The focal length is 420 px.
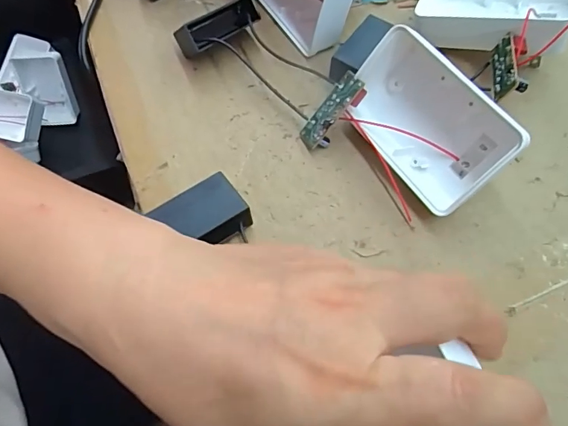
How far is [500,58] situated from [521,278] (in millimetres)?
127

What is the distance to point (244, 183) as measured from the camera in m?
0.237

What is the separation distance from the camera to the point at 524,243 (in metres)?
0.225

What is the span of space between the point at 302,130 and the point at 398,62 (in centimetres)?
6.5

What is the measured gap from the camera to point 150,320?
13.4cm

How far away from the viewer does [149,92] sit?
10.47 inches

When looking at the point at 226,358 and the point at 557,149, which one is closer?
the point at 226,358

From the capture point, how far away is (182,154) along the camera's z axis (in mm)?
244

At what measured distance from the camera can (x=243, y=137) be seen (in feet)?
0.824

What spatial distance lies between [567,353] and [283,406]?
15.3 cm

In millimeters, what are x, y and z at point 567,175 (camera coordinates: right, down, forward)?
(163, -22, 244)

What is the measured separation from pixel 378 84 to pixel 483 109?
5.9 cm

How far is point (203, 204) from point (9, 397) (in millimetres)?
195

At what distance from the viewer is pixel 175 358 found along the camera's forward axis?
0.131 m

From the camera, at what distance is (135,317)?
0.135 metres

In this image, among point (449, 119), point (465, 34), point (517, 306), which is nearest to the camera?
point (517, 306)

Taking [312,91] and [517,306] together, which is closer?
[517,306]

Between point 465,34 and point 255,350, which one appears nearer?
point 255,350

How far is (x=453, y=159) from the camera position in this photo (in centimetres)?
23.1

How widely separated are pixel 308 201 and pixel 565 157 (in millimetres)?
155

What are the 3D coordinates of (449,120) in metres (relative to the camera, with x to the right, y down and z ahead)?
(0.091, -0.051, 0.234)

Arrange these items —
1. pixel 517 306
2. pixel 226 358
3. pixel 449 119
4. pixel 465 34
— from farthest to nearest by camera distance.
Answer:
pixel 465 34 → pixel 449 119 → pixel 517 306 → pixel 226 358

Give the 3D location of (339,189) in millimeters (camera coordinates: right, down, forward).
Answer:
(31, -13, 237)
